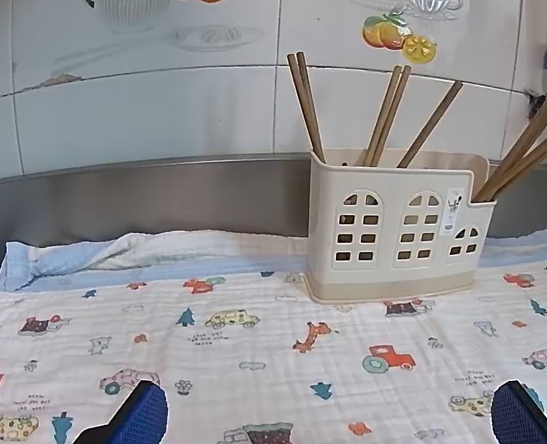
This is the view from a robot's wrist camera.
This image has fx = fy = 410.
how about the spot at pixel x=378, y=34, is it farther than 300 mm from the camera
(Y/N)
Y
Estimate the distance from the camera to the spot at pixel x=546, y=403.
About 254 mm
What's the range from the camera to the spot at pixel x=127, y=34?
About 417 mm
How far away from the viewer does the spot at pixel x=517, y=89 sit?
About 491 mm
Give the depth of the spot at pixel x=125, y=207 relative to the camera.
About 473 mm
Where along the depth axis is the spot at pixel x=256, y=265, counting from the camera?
About 465 mm
